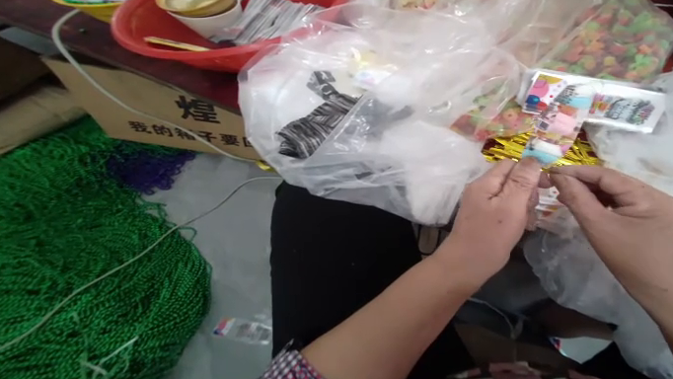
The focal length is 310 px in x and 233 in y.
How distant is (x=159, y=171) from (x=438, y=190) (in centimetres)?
117.9

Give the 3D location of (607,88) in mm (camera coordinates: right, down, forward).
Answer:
(281, -134, 240)

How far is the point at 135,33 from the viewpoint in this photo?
0.453 meters

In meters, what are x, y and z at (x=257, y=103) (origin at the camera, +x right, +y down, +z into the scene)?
(-0.081, -0.119, 0.347)

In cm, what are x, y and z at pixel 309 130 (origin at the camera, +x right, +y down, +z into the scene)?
(-2.7, -7.9, 33.2)

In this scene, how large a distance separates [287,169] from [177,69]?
352 millimetres

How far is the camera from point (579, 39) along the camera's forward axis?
0.307 meters

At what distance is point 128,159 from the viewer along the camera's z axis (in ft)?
4.113

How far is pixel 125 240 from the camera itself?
117.5cm

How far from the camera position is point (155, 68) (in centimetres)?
54.4

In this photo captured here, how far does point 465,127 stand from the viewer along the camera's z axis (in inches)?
12.66

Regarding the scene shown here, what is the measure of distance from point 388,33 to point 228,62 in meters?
0.204

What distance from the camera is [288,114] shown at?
0.354m

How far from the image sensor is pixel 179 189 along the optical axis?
4.130ft

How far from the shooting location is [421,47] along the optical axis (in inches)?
12.47

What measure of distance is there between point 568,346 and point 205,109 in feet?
3.549
